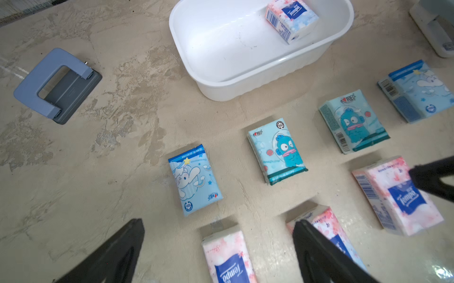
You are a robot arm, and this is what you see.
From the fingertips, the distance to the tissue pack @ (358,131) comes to 21.8 centimetres.
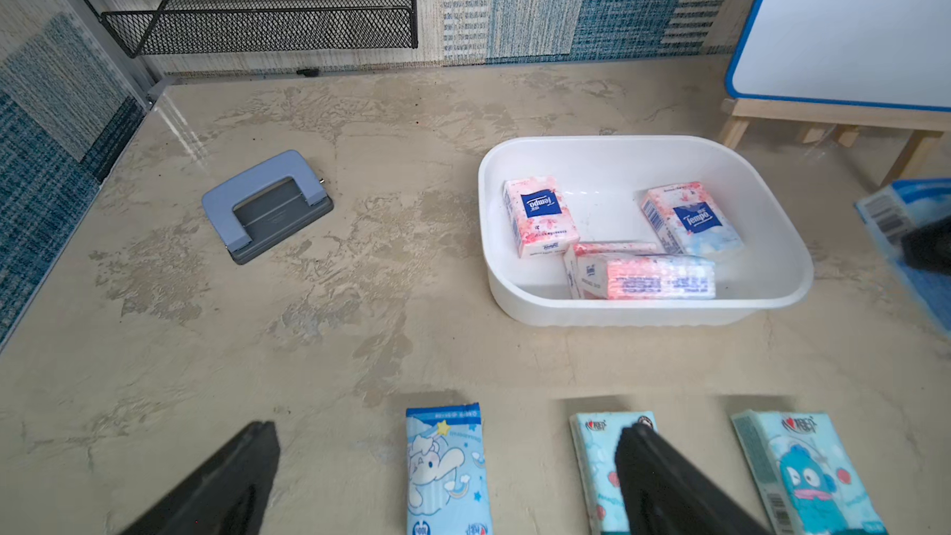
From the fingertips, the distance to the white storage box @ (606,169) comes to 32.0 centimetres.
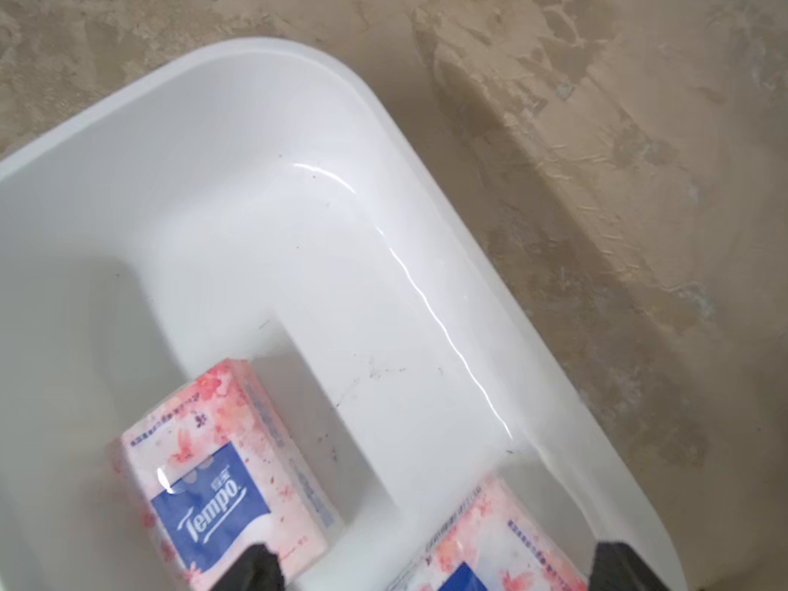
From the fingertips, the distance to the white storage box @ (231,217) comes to 17.9 centimetres.
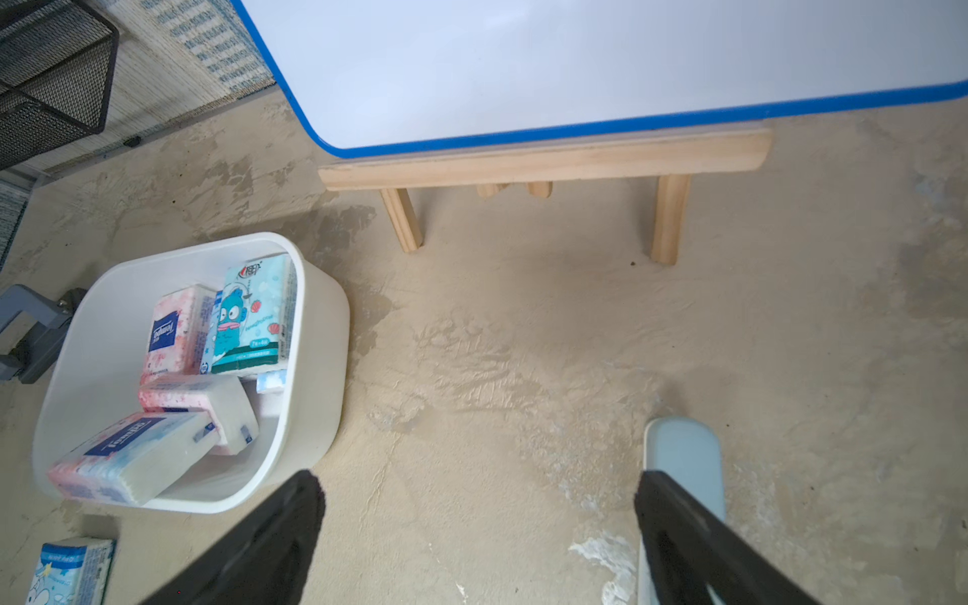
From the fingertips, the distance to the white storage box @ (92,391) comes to 36.7 centimetres.
